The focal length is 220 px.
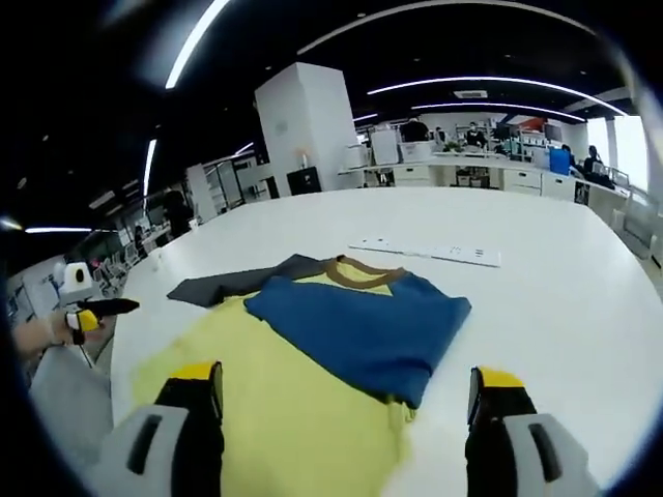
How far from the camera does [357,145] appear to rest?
2.340 m

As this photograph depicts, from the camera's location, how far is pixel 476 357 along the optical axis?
6.61 inches

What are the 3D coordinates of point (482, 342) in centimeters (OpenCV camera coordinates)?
(14.2, 7.9, 18.1)

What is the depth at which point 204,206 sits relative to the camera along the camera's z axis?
4862 mm

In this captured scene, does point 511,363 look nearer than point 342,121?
Yes

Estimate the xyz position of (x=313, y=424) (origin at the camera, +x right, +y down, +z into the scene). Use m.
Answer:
(-0.024, 0.132, 0.146)

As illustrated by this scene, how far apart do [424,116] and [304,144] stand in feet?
15.577

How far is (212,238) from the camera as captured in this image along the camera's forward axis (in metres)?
0.849

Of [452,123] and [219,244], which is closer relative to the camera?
[219,244]

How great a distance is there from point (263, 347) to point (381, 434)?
16.9 cm

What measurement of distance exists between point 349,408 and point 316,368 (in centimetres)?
5.8

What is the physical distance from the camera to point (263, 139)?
2.934m

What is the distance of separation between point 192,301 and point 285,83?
3.133m

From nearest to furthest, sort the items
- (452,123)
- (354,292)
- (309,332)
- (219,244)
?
(309,332)
(354,292)
(219,244)
(452,123)

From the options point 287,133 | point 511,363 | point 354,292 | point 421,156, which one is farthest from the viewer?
point 287,133

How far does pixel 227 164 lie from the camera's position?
5063 mm

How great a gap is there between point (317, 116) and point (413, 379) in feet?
9.889

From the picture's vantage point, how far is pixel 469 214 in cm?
48.8

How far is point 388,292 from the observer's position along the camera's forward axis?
28.4 cm

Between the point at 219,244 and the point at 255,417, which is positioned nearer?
the point at 255,417

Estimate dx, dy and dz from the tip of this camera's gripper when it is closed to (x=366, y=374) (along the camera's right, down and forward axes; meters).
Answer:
(0.010, 0.044, 0.052)

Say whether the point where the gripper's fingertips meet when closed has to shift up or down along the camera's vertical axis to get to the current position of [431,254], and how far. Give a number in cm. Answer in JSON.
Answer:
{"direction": "up", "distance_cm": 7.4}

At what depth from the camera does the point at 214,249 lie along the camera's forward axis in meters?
0.685

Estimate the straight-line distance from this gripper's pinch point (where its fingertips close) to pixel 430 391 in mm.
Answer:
87

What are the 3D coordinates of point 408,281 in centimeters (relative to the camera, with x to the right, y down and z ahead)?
(9.1, 2.2, 29.3)

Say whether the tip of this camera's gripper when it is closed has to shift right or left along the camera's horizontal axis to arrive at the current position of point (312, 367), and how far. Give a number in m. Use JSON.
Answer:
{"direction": "left", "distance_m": 0.042}

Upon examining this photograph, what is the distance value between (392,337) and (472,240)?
0.278 metres
